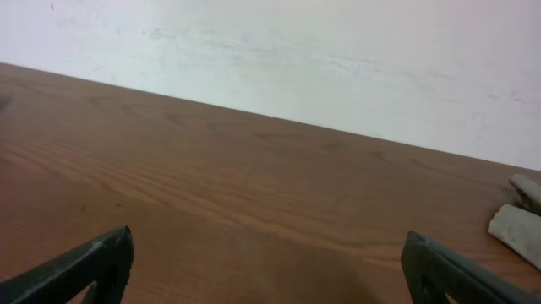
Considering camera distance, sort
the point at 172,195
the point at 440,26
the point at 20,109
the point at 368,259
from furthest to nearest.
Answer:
the point at 20,109 > the point at 440,26 > the point at 172,195 > the point at 368,259

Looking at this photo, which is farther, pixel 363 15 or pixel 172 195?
pixel 363 15

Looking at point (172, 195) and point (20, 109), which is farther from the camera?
point (20, 109)

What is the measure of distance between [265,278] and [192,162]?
22.9 centimetres

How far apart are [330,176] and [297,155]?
7.2 cm

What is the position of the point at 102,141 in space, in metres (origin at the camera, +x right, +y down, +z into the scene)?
(-0.279, -0.016, 0.461)

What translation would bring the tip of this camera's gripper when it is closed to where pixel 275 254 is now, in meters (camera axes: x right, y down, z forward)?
(0.009, 0.080, 0.207)

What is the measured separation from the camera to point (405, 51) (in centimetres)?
49.6

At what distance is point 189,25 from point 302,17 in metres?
0.234

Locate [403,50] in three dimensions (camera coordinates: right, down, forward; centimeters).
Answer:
(24.6, -18.3, 49.5)

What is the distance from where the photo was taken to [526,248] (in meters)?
0.334

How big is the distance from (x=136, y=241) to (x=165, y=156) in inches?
6.86

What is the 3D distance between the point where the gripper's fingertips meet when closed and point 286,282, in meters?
0.204

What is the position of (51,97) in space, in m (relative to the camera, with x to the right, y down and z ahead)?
(-0.470, -0.116, 0.588)

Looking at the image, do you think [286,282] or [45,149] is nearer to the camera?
[286,282]

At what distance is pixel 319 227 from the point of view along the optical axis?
1.130ft

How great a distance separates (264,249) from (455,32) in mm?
479

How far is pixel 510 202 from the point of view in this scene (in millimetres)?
440

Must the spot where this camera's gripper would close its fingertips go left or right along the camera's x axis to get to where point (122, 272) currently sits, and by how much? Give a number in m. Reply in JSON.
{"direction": "left", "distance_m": 0.048}

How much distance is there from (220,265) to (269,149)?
25.3 centimetres

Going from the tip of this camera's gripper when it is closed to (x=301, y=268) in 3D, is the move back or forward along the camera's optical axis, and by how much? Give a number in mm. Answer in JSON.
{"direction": "forward", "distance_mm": 196}

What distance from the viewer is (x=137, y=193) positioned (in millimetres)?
361

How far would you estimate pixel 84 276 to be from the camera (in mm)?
71

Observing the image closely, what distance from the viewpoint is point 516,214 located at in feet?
1.193

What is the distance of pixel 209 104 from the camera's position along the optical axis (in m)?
0.641

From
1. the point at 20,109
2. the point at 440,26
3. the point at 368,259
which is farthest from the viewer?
the point at 20,109

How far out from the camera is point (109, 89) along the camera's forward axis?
669 millimetres
